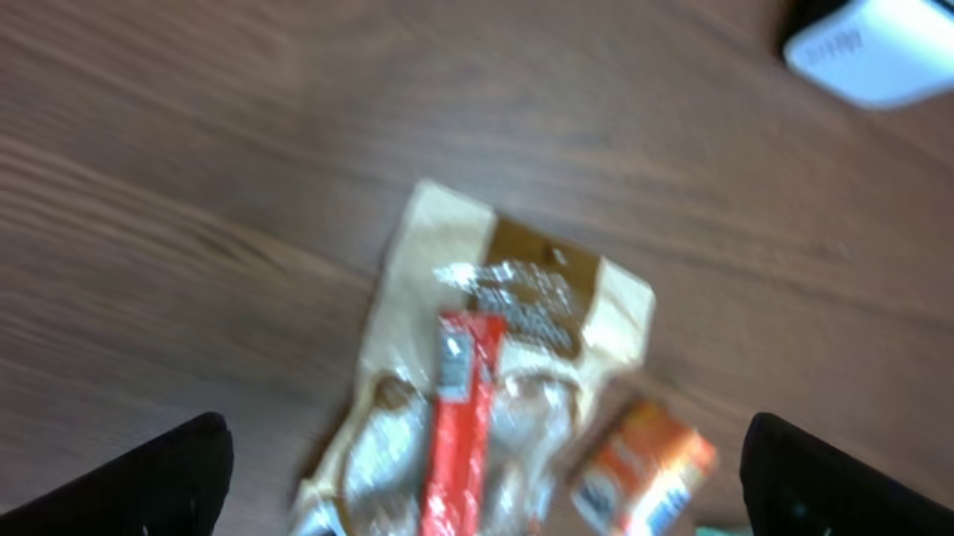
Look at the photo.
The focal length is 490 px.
<question>Work out how far the gripper fingertips are from the red stick pack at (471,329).</question>
<answer>5.6 inches</answer>
<question>Project the fingertip-to-cream-and-brown snack bag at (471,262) vector onto the approach axis: how long is it?</question>
<answer>6.1 inches</answer>
